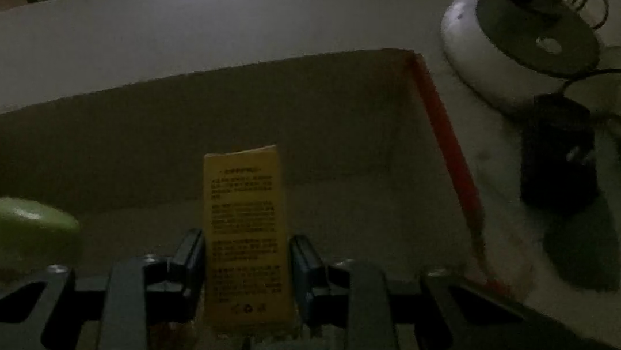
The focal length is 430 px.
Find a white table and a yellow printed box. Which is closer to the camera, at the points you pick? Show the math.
White table: at (144, 20), depth ~ 43.1 cm
Yellow printed box: at (244, 228), depth ~ 12.6 cm
Compare the depths: 12.6 < 43.1
Closer to the camera: yellow printed box
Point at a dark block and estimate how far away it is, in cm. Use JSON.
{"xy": [558, 158], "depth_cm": 22.5}
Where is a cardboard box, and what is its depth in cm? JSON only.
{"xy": [172, 118], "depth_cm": 23.9}
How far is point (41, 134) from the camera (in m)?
0.235
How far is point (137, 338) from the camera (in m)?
0.064
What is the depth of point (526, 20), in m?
0.318
